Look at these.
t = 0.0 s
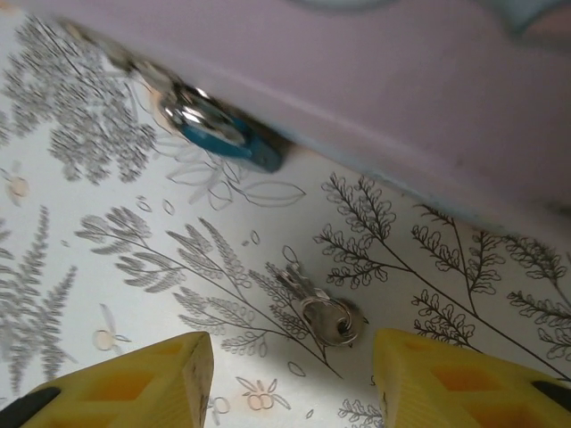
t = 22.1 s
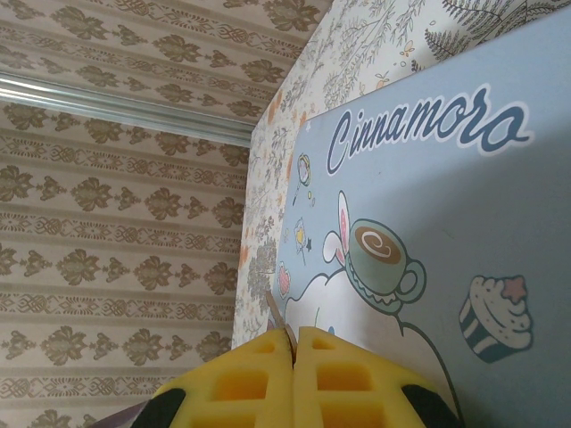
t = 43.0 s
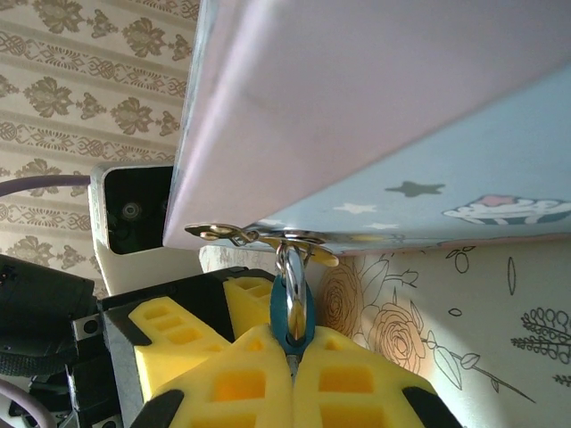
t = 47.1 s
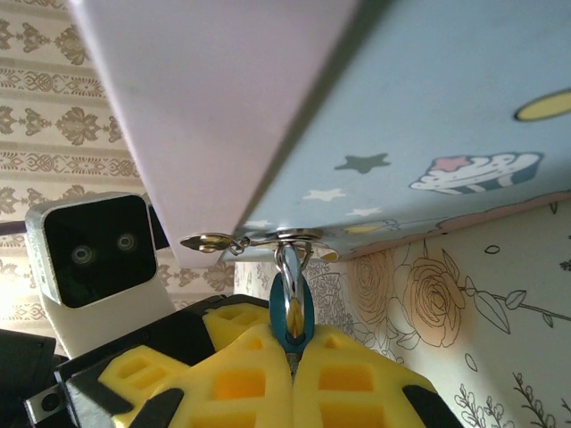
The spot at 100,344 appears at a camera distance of 0.146 m.
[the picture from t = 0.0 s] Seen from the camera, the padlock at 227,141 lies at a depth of 0.083 m.
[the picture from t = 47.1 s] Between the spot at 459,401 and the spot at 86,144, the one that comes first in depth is the spot at 459,401.
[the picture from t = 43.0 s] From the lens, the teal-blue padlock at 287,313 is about 0.088 m away.
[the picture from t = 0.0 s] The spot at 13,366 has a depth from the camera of 0.143 m.
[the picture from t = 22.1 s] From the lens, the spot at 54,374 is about 0.617 m away.
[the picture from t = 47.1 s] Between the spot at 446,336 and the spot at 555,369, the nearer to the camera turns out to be the spot at 555,369.
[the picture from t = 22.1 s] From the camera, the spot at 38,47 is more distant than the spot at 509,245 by 0.492 m.
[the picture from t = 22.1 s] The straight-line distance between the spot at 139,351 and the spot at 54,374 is 0.143 m.
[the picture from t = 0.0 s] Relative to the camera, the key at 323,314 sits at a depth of 0.110 m.
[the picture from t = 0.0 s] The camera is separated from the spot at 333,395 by 0.109 m.
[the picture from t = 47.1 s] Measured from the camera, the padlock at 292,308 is 0.087 m away.
